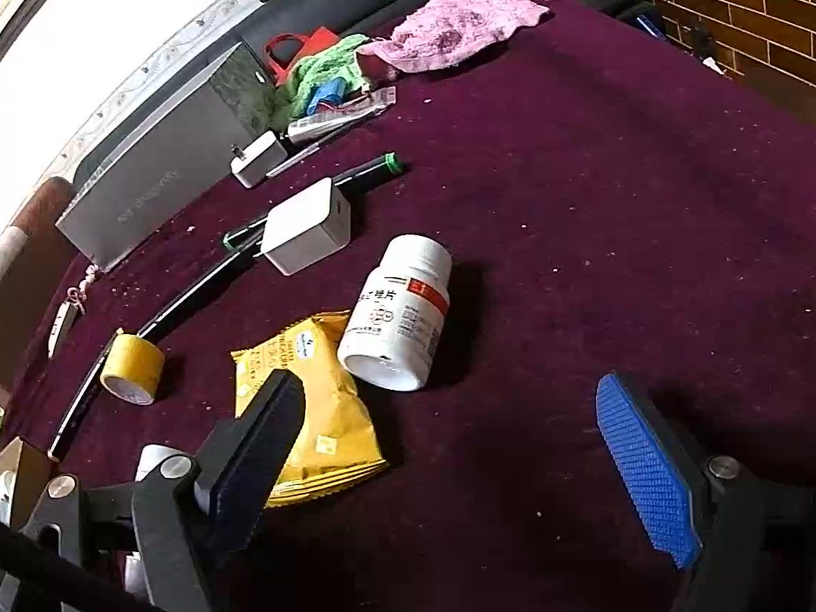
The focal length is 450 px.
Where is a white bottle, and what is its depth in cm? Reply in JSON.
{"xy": [388, 345], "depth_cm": 15.0}
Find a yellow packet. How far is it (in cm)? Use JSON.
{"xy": [335, 452], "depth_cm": 14.4}
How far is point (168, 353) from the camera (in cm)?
26.7
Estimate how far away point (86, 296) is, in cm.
43.9
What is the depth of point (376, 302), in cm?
16.1
